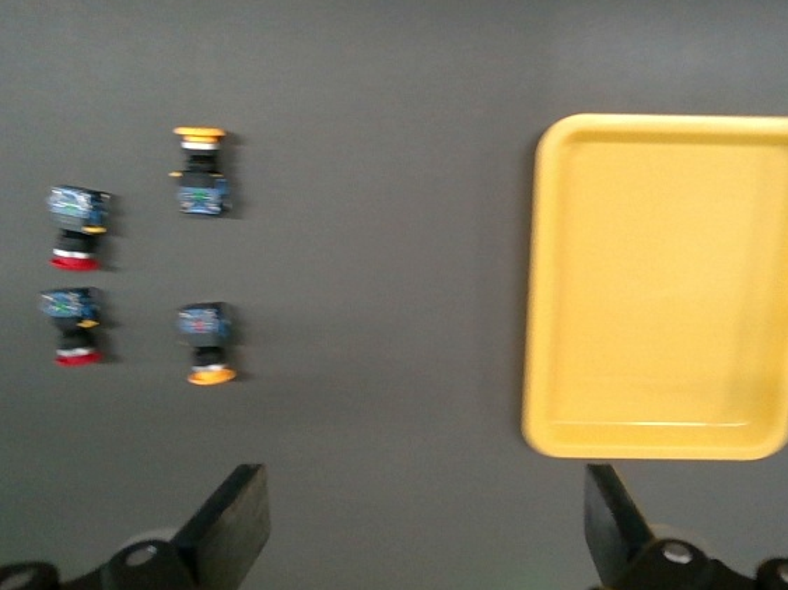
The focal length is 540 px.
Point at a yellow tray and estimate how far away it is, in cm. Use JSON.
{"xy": [679, 227], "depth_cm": 51.3}
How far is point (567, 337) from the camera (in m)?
0.542
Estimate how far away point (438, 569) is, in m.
0.618
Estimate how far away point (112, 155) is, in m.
0.515
